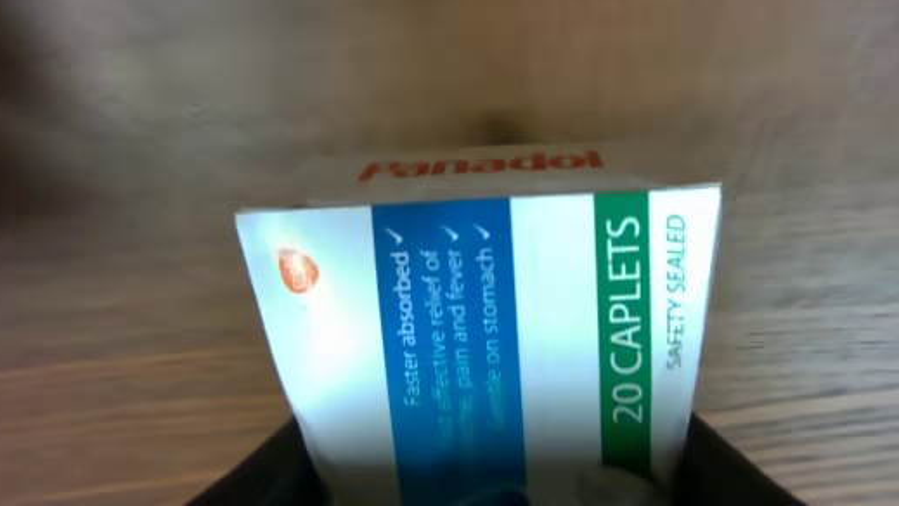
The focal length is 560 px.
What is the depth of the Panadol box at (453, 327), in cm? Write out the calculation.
Physical size ≈ 4.9 cm
Opposite edges: (267, 334), (703, 320)
Apparent size = sqrt((703 - 267)^2 + (334 - 320)^2) = 436 px
Distance = focal length * physical size / apparent size = 560 * 4.9 / 436 = 6.3 cm
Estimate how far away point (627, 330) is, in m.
0.063
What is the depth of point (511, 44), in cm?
10.3
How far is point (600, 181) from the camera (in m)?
0.064
